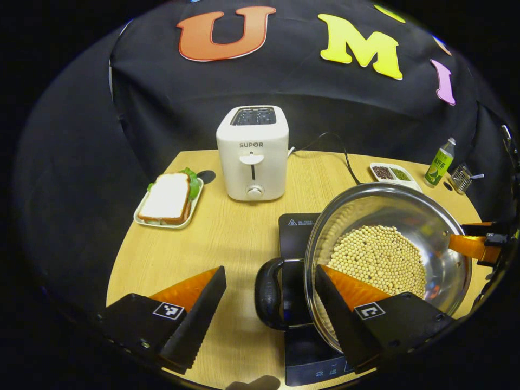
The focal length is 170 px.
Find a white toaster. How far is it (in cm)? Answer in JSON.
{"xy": [252, 129], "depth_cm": 23.8}
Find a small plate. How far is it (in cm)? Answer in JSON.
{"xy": [156, 223], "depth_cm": 25.4}
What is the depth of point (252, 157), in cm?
24.6
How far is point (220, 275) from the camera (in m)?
0.129
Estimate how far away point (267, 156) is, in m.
0.252
